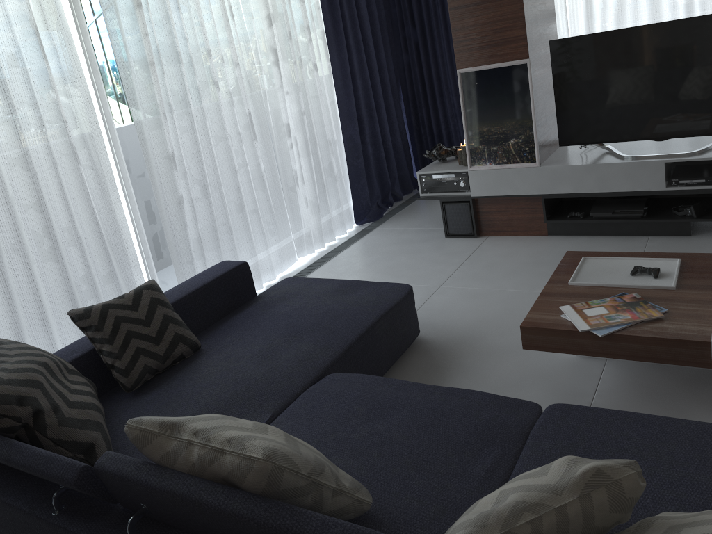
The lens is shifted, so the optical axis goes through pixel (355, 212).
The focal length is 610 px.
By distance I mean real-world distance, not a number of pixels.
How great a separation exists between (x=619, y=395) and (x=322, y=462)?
1456 mm

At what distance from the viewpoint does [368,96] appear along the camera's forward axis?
5419mm

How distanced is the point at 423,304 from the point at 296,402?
1.46 m

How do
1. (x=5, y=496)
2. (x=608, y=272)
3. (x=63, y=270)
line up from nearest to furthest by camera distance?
(x=5, y=496) < (x=608, y=272) < (x=63, y=270)

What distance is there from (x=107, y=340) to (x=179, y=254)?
49.3 inches

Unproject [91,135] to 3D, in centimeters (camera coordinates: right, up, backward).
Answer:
(-139, 40, -322)

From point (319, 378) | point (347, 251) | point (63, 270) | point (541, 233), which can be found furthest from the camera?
point (347, 251)

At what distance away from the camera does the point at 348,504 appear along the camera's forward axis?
1.50 metres

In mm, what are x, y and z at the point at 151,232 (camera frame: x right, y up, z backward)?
(-1241, -124, -3735)

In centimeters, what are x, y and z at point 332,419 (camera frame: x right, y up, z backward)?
(-8, -68, -201)

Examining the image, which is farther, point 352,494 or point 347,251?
point 347,251

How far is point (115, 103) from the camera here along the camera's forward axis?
11.6ft

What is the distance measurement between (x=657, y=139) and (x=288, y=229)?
2.54 meters

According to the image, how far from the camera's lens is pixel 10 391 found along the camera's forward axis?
178cm

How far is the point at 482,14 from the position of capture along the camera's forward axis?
3.99 meters

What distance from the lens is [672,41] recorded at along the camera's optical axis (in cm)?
363

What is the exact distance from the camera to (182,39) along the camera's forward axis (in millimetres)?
3685

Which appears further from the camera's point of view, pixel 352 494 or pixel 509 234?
pixel 509 234

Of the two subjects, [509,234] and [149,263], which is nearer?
[149,263]

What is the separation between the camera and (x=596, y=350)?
7.29ft

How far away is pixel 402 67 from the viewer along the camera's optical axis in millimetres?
5942

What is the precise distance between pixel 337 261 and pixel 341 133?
3.86 feet

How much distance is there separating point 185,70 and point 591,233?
2.80 meters
